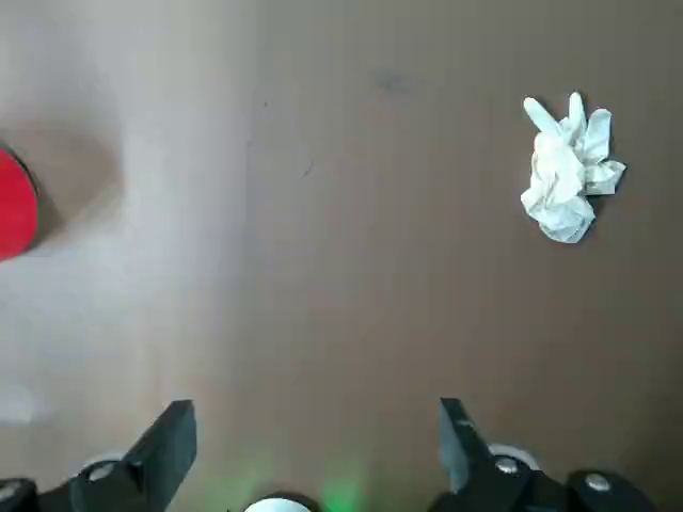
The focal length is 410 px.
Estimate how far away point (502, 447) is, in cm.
64.6
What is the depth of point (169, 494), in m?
0.118
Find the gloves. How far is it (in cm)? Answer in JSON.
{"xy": [566, 177], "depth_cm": 50.9}
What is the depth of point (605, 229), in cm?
55.1
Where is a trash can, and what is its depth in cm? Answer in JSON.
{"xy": [13, 204], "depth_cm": 53.7}
